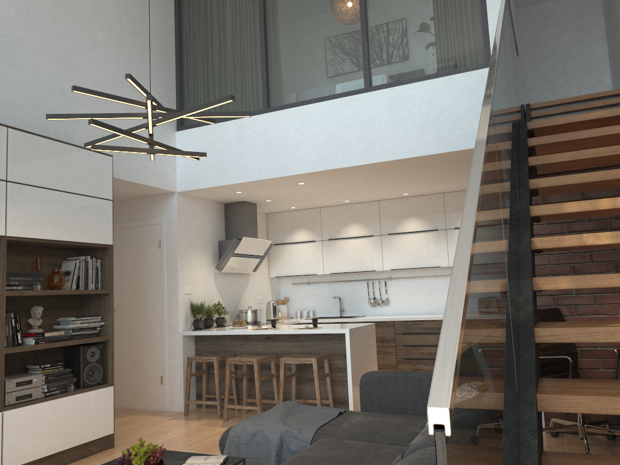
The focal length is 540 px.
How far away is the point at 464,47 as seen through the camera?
4879 mm

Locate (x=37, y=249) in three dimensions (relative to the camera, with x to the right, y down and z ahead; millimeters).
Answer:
(-2198, 134, 4336)

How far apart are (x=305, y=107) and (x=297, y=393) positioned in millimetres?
2915

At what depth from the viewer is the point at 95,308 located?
4643 millimetres

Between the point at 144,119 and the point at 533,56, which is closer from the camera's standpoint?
the point at 144,119

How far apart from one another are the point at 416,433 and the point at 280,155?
3.31 m

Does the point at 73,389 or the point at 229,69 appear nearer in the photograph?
the point at 73,389

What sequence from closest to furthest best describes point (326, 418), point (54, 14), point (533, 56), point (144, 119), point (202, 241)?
1. point (326, 418)
2. point (54, 14)
3. point (144, 119)
4. point (202, 241)
5. point (533, 56)

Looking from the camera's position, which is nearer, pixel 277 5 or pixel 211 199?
pixel 277 5

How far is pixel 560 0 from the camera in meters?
8.38

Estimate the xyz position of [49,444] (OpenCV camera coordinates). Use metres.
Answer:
(-1.89, 1.54, 3.90)

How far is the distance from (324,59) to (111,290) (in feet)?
9.98

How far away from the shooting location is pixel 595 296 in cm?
424

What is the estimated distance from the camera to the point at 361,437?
296 centimetres

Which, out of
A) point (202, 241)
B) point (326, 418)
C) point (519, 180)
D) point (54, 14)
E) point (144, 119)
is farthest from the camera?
point (202, 241)

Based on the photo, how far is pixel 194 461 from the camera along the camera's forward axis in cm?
276

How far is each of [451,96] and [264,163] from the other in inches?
77.4

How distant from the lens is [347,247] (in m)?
7.36

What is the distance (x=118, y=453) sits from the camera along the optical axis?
4284 millimetres

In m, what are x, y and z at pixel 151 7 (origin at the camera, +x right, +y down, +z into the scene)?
(-1.75, -2.48, 5.93)

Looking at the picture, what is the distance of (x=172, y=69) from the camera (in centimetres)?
617

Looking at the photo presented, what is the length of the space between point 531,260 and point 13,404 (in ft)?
11.4

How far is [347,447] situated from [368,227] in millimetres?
4718
